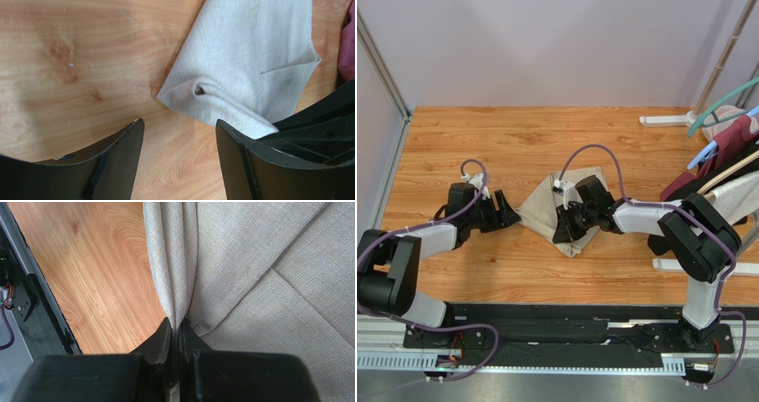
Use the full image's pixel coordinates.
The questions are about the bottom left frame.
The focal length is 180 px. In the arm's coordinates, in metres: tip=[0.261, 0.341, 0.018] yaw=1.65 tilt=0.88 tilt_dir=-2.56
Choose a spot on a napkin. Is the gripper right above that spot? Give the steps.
Napkin: pixel (258, 265)
Going straight down, the gripper lands at: (178, 319)
Gap right in the image ≈ 0.062 m
Gap up in the image ≈ 0.045 m
Image right, in the arm's axes = (cos(yaw), sin(yaw)) = (cos(1.65), sin(1.65)) = (-0.079, 0.997)
Image up, in the arm's axes = (-sin(yaw), cos(yaw)) = (-0.997, -0.079)
Move = gap right × image right + gap up × image up = 0.062 × (-0.079, 0.997) + 0.045 × (-0.997, -0.079) = (-0.050, 0.058) m
Target = tip + move = (0.261, 0.341) + (-0.050, 0.058) = (0.211, 0.399) m
Distance to move = √((-0.050)² + 0.058²) = 0.077 m
Lined up (within 0.02 m)? 0.077 ≥ 0.02, so no
